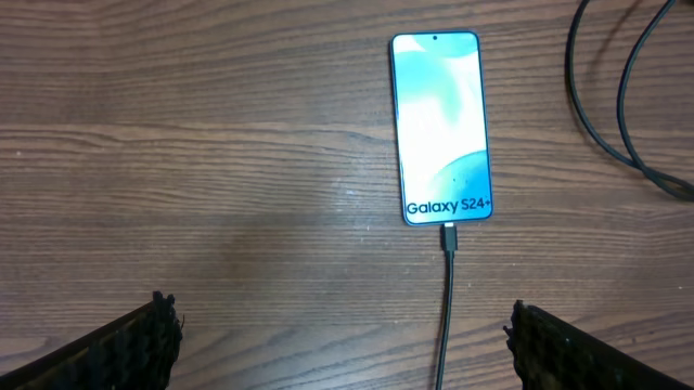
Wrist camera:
Question: Estimate the camera's range to the spot at pixel x=538, y=367. In cm, please. Reply in plain English.
Answer: The distance between the lens and the spot at pixel x=538, y=367 is 8.4 cm.

Question: Estimate the camera's range to the spot at pixel x=495, y=211. In cm, please. Reply in plain English.
Answer: The distance between the lens and the spot at pixel x=495, y=211 is 29.9 cm.

Question: Estimate the camera's range to the spot at pixel x=598, y=150. In cm, please. Reply in plain English.
Answer: The distance between the lens and the spot at pixel x=598, y=150 is 31.0 cm.

Question: Estimate the camera's range to the spot at pixel x=85, y=90. In cm, please. Reply in plain English.
Answer: The distance between the lens and the spot at pixel x=85, y=90 is 27.3 cm.

Question: Estimate the camera's range to the spot at pixel x=616, y=117. In cm, please. Reply in plain English.
Answer: The distance between the lens and the spot at pixel x=616, y=117 is 28.5 cm.

Question: Estimate the camera's range to the spot at pixel x=42, y=345. In cm, please. Reply in plain English.
Answer: The distance between the lens and the spot at pixel x=42, y=345 is 26.7 cm.

Question: How far is the spot at pixel x=485, y=168 from me, looking through this camera, in cm? Reply in plain English.
Answer: The spot at pixel x=485, y=168 appears at a camera distance of 29.0 cm.

